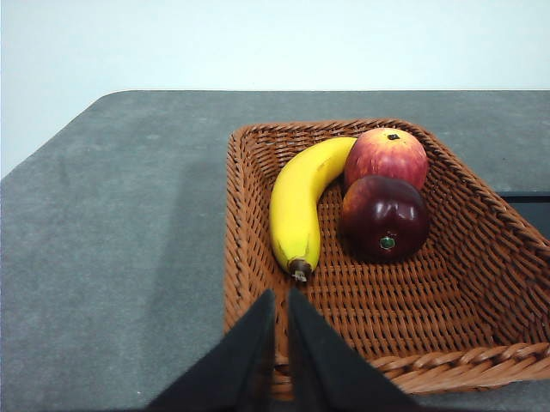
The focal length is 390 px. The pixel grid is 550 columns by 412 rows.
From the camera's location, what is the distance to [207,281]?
0.298 meters

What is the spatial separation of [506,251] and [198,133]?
412mm

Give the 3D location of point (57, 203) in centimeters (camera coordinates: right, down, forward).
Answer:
(-22.2, -0.3, 38.9)

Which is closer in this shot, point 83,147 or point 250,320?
point 250,320

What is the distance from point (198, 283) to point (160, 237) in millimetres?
73

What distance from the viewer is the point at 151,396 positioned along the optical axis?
222 millimetres

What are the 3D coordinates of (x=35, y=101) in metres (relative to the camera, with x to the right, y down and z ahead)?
(-0.433, -0.185, 0.690)

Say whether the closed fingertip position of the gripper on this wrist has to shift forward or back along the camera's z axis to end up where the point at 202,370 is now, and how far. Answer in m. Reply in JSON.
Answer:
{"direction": "back", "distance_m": 0.045}

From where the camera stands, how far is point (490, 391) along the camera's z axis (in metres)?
0.225

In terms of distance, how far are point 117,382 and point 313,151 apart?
240 millimetres

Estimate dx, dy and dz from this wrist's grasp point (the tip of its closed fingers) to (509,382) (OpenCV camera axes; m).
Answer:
(0.096, 0.046, 0.044)

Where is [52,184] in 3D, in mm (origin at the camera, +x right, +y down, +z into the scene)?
(-245, -23, 420)

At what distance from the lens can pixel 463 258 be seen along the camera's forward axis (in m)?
0.287

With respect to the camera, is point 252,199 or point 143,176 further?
point 143,176

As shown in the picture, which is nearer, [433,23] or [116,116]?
[116,116]

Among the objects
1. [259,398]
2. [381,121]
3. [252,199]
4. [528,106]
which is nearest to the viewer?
[259,398]

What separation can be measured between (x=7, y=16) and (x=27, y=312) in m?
0.579

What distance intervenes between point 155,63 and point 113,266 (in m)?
0.478

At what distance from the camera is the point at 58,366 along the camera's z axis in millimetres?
236

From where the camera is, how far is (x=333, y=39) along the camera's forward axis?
0.669 m

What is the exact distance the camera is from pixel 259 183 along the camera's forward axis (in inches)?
14.13

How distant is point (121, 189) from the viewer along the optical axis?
414mm

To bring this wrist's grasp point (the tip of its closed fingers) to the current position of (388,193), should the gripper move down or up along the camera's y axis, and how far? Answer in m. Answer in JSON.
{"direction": "up", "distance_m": 0.039}

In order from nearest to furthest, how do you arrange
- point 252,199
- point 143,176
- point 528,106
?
point 252,199 < point 143,176 < point 528,106

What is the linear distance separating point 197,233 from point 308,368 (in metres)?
0.278

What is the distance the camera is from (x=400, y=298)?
0.274 meters

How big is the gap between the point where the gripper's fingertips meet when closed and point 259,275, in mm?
115
